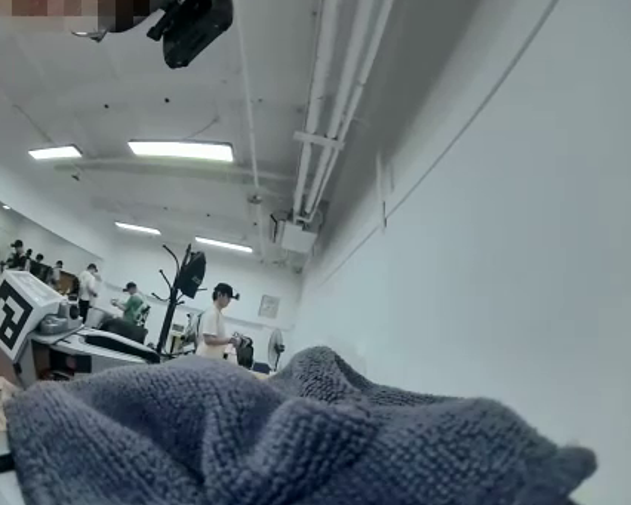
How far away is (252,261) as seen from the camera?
16.605ft

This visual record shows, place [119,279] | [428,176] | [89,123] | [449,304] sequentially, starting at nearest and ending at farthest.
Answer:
[449,304] → [428,176] → [89,123] → [119,279]

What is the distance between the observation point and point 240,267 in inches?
196.56

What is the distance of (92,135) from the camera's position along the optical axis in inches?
91.34

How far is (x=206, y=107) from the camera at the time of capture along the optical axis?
2.231m

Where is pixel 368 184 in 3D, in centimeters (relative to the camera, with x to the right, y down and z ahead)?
(47.6, -60.6, 201.8)

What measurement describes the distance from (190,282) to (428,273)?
120.1 centimetres

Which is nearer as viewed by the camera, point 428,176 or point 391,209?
point 428,176

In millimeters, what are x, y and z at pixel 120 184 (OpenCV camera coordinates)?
(-3711, -1464, 3326)

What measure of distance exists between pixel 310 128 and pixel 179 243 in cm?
424.5

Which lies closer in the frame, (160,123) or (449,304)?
(449,304)

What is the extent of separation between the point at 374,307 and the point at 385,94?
178.8 cm

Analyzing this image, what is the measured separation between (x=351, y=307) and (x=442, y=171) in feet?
3.817

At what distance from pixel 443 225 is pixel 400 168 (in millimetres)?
672

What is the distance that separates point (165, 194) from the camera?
3.683 m

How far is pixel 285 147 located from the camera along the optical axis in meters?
2.806

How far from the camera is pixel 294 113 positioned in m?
2.349

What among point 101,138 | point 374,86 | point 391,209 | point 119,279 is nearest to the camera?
point 391,209

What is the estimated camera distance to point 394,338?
1.049 metres

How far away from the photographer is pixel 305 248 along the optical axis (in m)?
3.746

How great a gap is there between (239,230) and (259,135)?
2.329 metres

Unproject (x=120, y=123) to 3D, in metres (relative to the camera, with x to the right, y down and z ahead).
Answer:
(-2.638, -1.959, 2.254)
